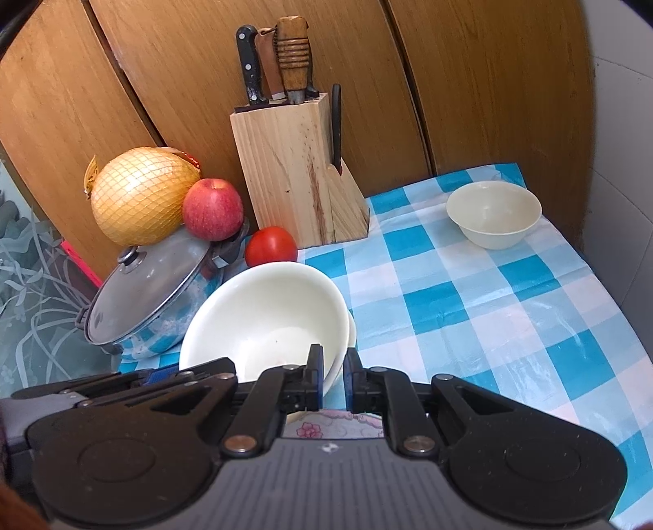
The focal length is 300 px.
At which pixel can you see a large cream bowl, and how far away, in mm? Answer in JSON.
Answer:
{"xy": [269, 310], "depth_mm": 195}

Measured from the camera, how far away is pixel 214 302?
188 millimetres

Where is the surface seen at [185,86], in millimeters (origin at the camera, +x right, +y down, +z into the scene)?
(-204, -281, 329)

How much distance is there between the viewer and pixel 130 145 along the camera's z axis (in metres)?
0.389

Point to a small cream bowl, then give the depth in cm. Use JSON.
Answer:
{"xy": [494, 220], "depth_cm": 33.4}

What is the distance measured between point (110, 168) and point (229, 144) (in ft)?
0.596

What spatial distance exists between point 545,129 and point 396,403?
1.822 feet

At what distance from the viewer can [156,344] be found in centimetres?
33.7

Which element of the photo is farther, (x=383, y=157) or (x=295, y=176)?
(x=383, y=157)

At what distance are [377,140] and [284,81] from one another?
18.8cm

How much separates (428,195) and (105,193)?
0.459m

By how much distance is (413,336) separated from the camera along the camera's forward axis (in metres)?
0.278

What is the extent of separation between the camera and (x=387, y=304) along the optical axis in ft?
1.038

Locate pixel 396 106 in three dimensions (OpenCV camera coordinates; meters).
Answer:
(0.097, -0.258, 0.380)

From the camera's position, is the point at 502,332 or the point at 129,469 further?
the point at 502,332

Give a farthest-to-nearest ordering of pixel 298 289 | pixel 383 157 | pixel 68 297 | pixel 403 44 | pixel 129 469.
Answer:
pixel 68 297 → pixel 383 157 → pixel 403 44 → pixel 298 289 → pixel 129 469

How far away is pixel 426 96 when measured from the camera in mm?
360

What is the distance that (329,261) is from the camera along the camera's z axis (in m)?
0.401

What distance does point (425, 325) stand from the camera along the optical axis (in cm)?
28.2
